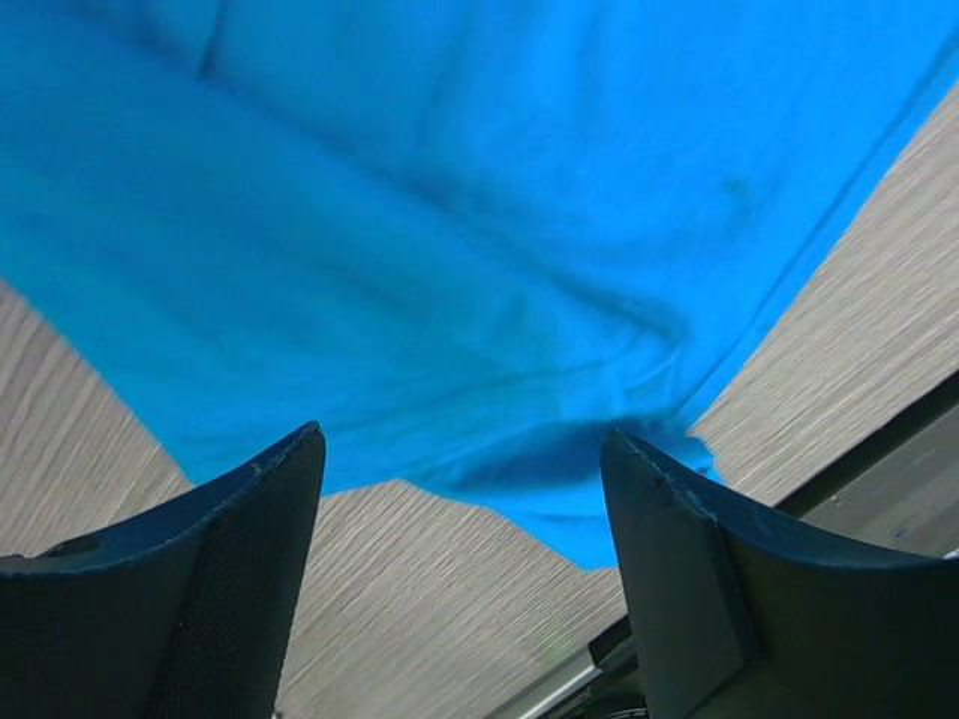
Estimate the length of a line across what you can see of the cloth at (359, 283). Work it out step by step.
True size ≈ 23.6 cm
Endpoints: (11, 283), (803, 283)
Apparent size = 803 − 11 = 792 px
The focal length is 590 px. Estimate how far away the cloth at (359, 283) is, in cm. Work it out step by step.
Distance = focal length × true size ÷ apparent size = 590 × 23.6 ÷ 792 = 17.6 cm
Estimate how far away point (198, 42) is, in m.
0.130
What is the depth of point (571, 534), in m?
0.233
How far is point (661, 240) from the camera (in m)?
0.178
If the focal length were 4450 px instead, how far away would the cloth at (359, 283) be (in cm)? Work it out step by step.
Distance = focal length × true size ÷ apparent size = 4450 × 23.6 ÷ 792 = 132.6 cm
